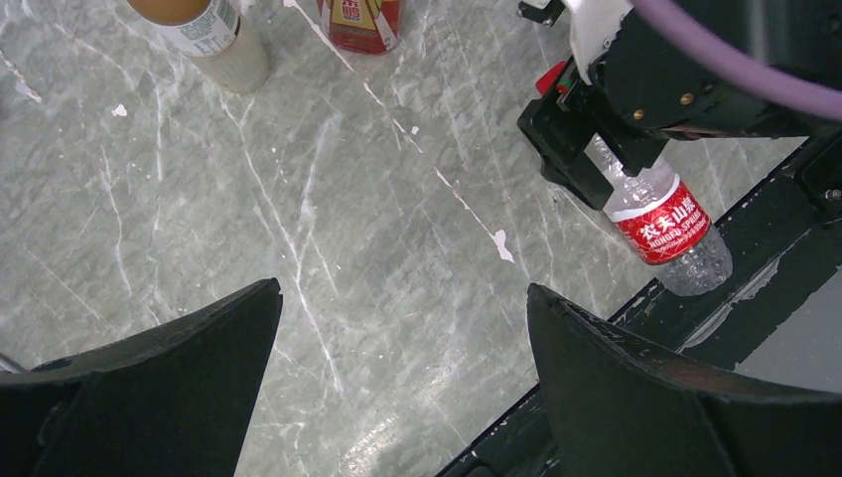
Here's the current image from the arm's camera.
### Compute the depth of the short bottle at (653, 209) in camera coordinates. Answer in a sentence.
The photo places the short bottle at (653, 209) at a depth of 13.6 in.

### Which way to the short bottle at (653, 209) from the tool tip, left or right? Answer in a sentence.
In the photo, the short bottle at (653, 209) is found to the right of the gripper.

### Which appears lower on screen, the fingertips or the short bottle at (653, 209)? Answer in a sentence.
In the image, the fingertips appear lower than the short bottle at (653, 209).

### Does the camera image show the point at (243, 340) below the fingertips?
Yes.

